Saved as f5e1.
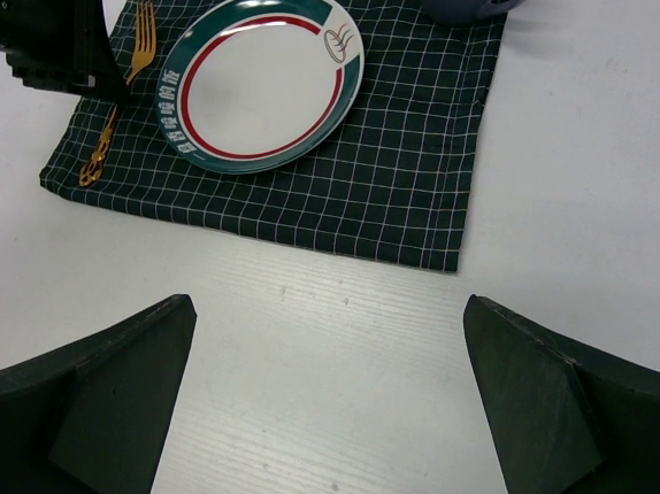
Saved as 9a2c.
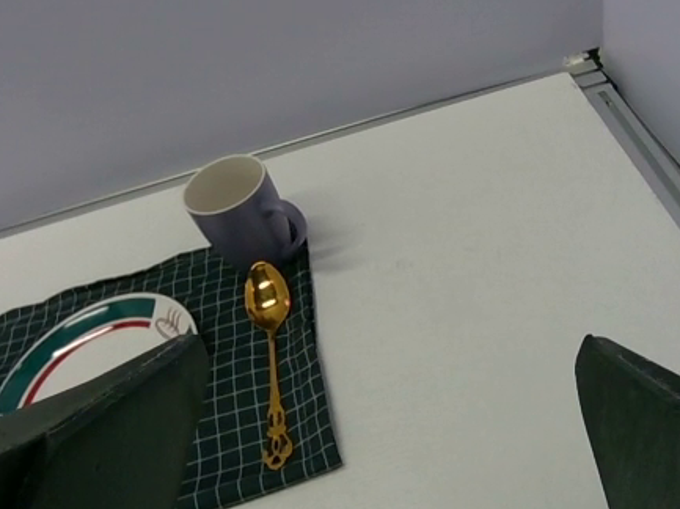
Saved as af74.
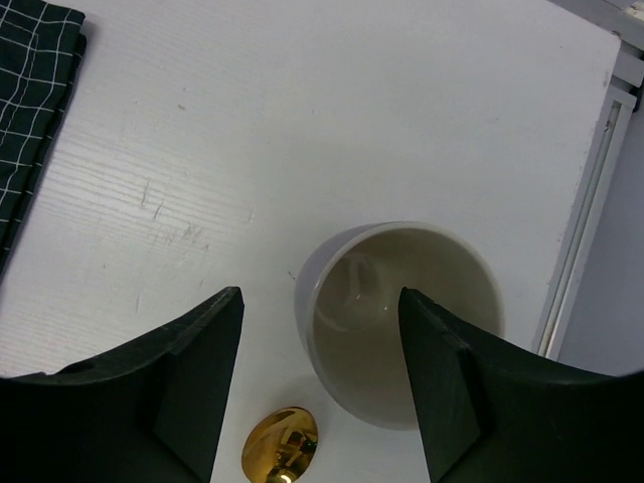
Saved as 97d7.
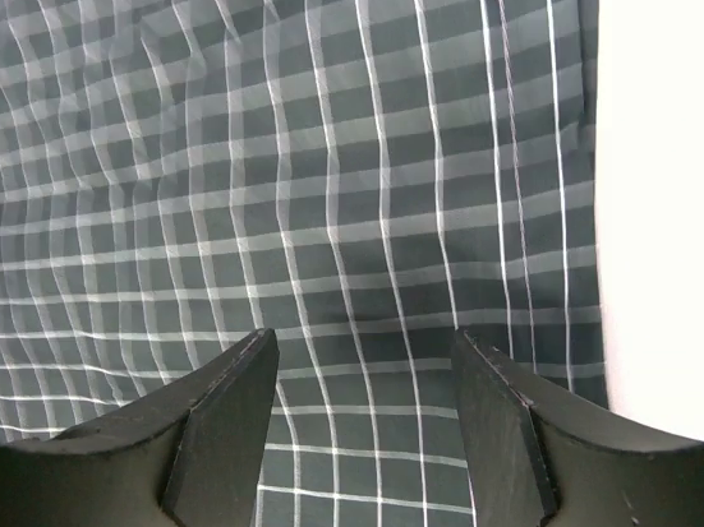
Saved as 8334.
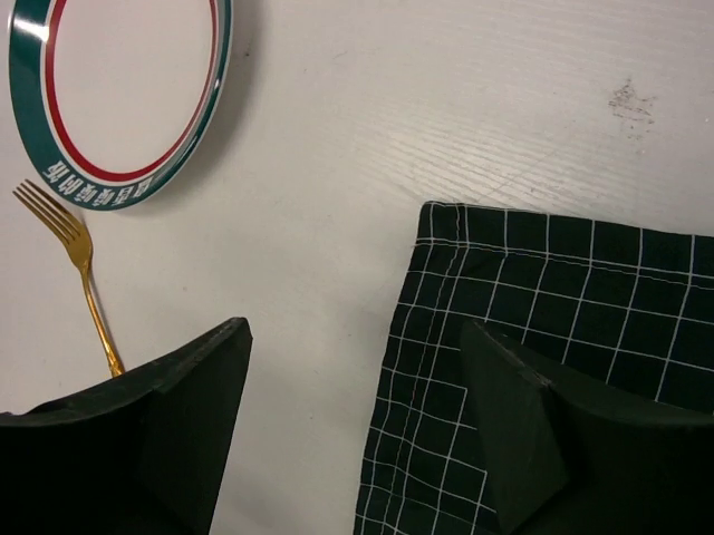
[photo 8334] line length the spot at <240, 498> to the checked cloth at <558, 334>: 209 mm
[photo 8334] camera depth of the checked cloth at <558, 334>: 180 mm
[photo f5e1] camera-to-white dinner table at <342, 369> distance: 339 mm
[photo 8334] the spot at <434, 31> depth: 202 mm
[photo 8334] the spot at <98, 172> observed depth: 294 mm
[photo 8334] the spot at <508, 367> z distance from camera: 100 mm
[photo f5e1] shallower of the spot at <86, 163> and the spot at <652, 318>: the spot at <652, 318>
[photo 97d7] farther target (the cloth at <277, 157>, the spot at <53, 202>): the spot at <53, 202>
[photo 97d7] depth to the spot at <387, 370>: 176 mm
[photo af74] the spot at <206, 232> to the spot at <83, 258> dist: 70 mm
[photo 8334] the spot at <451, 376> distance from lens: 202 mm
